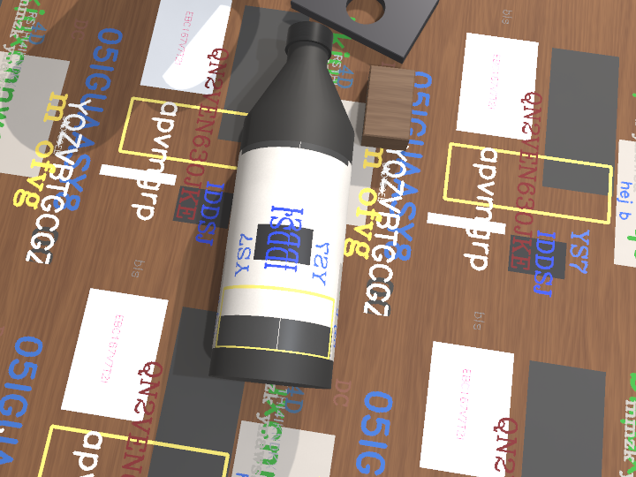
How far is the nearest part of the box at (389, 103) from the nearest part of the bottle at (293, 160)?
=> 1.1 centimeters
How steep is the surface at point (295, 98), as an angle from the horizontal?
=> 26 deg
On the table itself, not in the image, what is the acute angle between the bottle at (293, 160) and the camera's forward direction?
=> 5 deg
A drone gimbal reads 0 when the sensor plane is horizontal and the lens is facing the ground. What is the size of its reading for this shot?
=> 15 deg
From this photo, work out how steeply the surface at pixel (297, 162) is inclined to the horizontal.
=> 5 deg
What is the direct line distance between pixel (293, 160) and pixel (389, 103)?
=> 9.8 centimeters
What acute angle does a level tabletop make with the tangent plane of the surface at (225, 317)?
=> 51 deg
